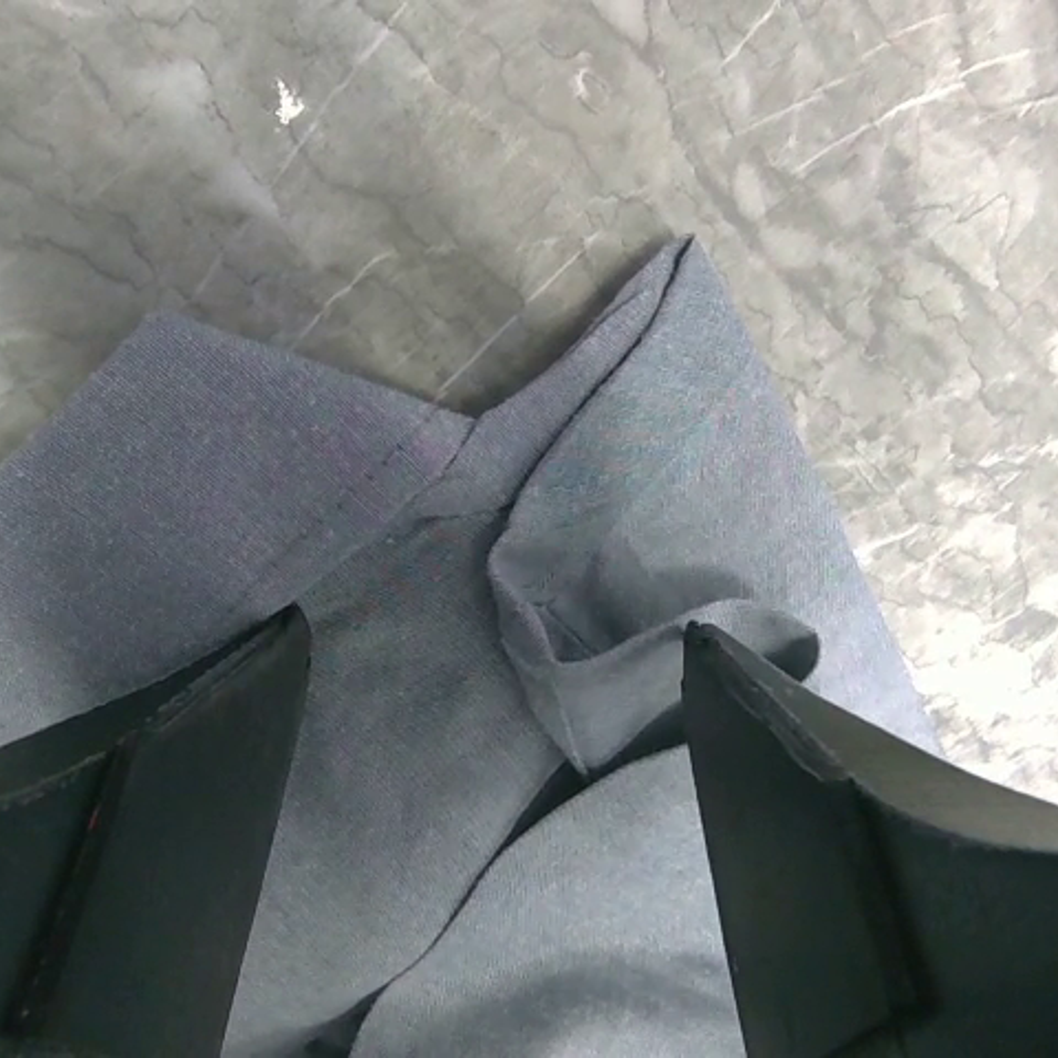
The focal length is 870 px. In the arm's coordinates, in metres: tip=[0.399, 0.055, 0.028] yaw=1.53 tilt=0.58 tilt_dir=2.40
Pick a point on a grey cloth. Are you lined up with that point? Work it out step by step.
Grey cloth: at (501, 571)
Spot straight below the gripper: (469, 604)
Gap right in the picture: about 0.006 m
Gap up in the picture: about 0.007 m
Picture right, in the arm's axes = (cos(yaw), sin(yaw)) = (cos(1.53), sin(1.53)) = (0.041, 0.999)
Picture up, in the arm's axes = (-sin(yaw), cos(yaw)) = (-0.999, 0.041)
Move = gap right * picture right + gap up * picture up = 0.006 * (0.041, 0.999) + 0.007 * (-0.999, 0.041) = (-0.007, 0.006) m
New position = tip + move = (0.399, 0.055) + (-0.007, 0.006) = (0.392, 0.061) m
Distance to move = sqrt((-0.007)^2 + 0.006^2) = 0.009 m
Lined up (within 0.02 m)? 0.009 < 0.02, so yes
